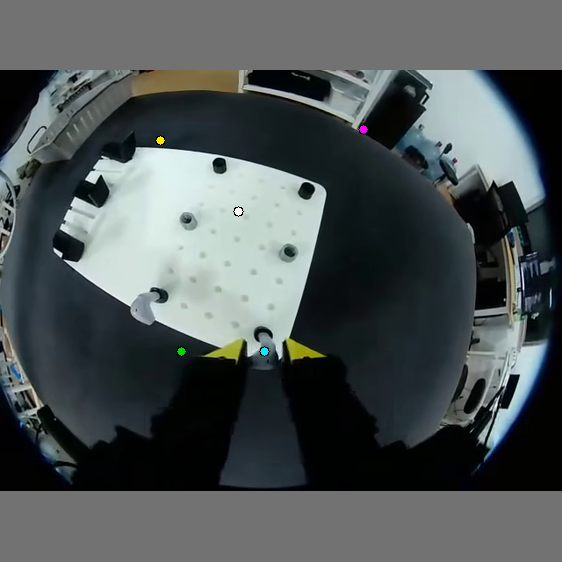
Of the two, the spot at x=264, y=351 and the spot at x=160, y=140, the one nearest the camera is the spot at x=264, y=351.
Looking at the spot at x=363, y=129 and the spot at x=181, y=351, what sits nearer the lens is the spot at x=181, y=351.
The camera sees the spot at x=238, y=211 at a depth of 143 mm.
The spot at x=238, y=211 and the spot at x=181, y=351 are 120 mm apart.
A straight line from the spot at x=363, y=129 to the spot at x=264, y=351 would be 2189 mm long.
